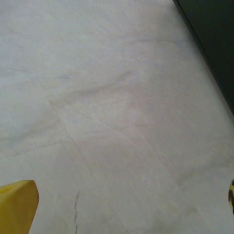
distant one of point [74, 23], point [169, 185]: Point [74, 23]
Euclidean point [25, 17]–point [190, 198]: 282 millimeters
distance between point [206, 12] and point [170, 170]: 173 millimeters
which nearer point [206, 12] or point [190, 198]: Point [190, 198]
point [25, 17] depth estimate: 253 millimeters
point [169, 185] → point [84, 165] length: 72 millimeters
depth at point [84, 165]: 160 millimeters
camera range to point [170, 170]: 162 millimeters
